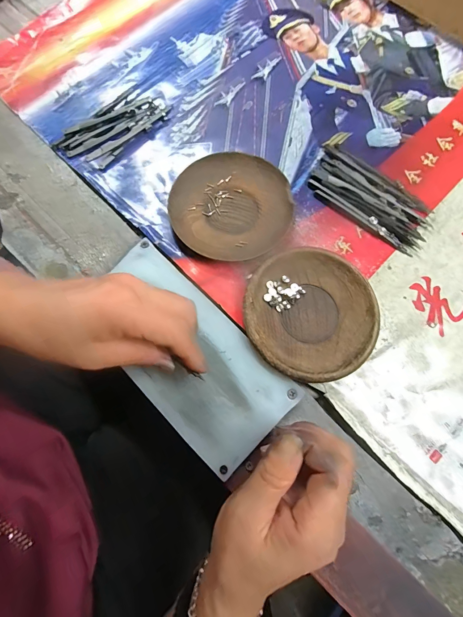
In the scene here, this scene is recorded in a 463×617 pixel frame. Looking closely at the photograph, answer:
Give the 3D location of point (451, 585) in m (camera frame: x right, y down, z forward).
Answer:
(0.158, 0.199, 0.224)

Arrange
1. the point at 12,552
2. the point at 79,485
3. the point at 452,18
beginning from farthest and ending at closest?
the point at 452,18
the point at 79,485
the point at 12,552

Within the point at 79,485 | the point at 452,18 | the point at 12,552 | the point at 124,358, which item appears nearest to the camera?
the point at 124,358

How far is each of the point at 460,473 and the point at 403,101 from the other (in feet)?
1.202

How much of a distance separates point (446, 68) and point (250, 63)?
22.1 cm

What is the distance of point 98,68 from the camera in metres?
0.369

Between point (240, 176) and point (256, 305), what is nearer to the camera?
point (256, 305)

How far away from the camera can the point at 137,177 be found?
32.2 cm

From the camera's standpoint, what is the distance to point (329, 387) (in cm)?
26.0

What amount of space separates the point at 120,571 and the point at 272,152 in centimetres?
48.9

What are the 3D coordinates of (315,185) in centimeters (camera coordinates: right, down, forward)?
(8.3, -12.3, 31.0)

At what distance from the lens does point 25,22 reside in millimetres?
396

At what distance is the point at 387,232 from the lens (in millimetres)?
293

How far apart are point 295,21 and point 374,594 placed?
0.565 m

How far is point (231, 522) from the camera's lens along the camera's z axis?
18.1 centimetres

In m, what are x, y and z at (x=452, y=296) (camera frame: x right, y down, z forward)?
(0.199, -0.011, 0.281)

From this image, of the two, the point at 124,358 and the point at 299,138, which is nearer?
the point at 124,358

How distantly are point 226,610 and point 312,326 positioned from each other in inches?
7.93

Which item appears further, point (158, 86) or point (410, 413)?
point (158, 86)

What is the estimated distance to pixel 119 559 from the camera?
0.356 metres

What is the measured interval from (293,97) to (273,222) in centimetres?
16.2

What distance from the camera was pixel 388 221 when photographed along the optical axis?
291mm

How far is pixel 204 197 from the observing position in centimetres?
30.7
